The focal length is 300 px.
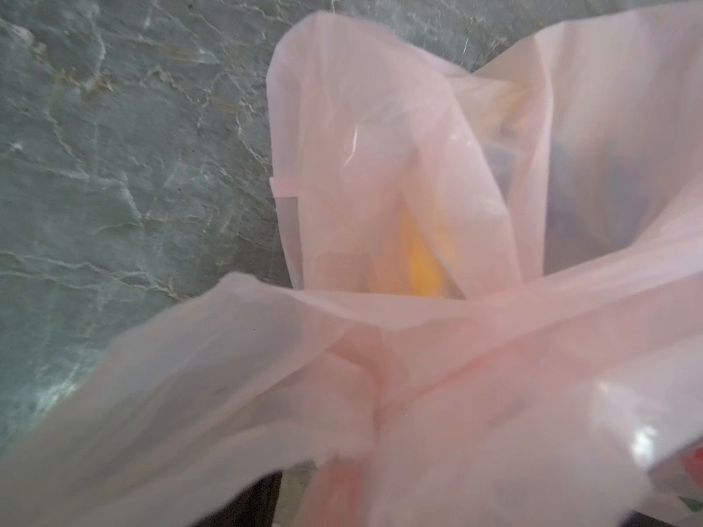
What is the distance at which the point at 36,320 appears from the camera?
0.100 m

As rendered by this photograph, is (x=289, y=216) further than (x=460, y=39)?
No

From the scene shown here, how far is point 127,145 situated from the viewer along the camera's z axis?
106 mm

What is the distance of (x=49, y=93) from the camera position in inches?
3.89

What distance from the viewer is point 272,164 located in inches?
4.76

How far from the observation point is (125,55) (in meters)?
0.104

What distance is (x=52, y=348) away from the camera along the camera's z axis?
0.333 feet

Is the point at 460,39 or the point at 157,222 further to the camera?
the point at 460,39

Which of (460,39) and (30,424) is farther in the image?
(460,39)

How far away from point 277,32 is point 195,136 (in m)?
0.053

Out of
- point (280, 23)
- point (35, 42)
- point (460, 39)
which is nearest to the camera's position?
point (35, 42)

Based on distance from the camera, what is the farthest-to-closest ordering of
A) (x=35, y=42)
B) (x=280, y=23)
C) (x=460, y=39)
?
(x=460, y=39) > (x=280, y=23) > (x=35, y=42)

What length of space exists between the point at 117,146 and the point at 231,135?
0.116 ft

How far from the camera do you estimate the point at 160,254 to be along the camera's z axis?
0.360 ft

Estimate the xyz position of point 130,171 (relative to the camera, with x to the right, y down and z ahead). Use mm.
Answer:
(-74, -29, 106)

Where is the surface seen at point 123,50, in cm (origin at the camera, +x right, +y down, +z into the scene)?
(-7.6, -6.7, 10.4)

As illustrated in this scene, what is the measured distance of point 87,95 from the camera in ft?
0.333

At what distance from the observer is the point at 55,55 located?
9.9 cm

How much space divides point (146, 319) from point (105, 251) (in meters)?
0.024

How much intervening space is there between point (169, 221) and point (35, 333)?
0.048 m

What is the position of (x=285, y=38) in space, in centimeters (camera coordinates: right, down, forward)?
(-2.6, -8.7, 12.1)

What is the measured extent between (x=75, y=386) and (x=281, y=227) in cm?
7.9

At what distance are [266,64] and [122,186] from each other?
0.221 feet
